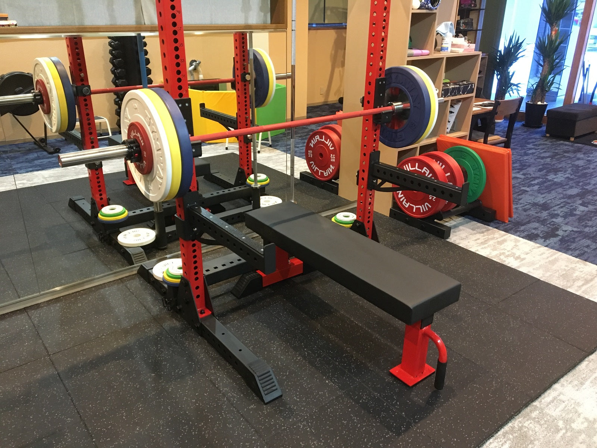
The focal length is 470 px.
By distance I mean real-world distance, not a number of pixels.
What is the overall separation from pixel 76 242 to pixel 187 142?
1.77m

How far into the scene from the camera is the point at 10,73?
2.53 meters

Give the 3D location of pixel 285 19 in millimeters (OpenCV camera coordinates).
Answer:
(-80, -1273, 2912)

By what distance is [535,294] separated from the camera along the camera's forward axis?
8.21 feet

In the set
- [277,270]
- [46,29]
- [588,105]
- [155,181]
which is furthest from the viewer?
[588,105]

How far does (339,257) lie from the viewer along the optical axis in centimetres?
196

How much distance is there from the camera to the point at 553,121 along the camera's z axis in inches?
231

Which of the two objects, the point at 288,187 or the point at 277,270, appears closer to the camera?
the point at 277,270

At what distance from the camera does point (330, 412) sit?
1.75m

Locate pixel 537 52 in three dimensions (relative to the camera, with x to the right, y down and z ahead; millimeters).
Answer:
(3439, -2476, 6723)

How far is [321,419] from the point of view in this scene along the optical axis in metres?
1.72

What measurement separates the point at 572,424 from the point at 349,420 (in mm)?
820

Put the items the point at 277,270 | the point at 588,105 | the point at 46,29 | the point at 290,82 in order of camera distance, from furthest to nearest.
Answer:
the point at 588,105, the point at 290,82, the point at 277,270, the point at 46,29

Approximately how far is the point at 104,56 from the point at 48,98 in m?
0.48

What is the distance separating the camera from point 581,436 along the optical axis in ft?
5.45

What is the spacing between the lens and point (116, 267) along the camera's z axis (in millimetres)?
2725

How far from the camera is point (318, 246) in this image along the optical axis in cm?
206

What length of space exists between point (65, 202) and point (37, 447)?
2.25 meters

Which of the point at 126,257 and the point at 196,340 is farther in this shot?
the point at 126,257

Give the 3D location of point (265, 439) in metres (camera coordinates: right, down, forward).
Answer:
(-0.12, 0.76, 1.64)

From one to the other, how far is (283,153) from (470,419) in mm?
2480

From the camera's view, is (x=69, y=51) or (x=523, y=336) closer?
(x=523, y=336)

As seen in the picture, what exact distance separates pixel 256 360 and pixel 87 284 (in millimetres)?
1228
